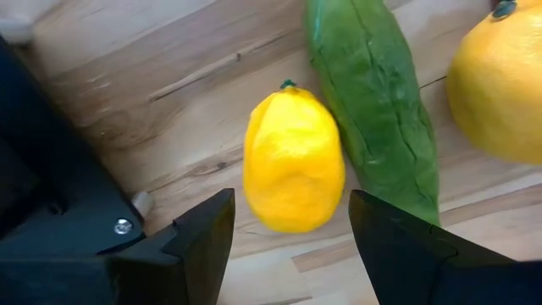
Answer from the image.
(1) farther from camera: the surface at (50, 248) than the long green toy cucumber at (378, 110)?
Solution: yes
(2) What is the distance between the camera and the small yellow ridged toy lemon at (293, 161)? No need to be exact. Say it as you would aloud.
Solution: one hundred eighteen millimetres
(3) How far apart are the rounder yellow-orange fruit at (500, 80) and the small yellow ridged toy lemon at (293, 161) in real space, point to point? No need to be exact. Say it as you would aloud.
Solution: eighty millimetres
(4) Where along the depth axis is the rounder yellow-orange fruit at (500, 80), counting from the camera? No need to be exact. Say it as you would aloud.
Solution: ninety-six millimetres
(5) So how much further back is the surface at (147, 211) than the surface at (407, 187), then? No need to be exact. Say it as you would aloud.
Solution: forty-six millimetres
